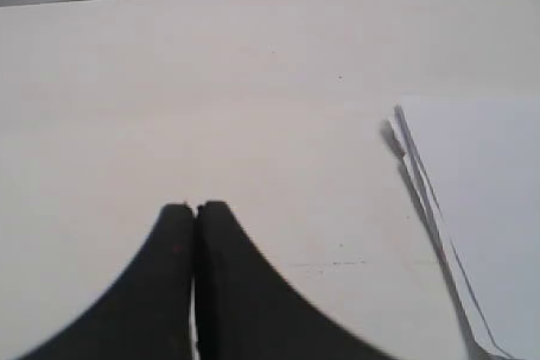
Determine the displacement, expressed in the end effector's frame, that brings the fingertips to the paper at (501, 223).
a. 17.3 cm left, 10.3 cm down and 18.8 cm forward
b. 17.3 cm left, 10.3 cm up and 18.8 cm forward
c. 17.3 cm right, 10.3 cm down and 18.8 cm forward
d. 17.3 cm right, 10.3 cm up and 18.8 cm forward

c

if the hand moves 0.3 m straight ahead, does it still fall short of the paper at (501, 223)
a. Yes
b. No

b

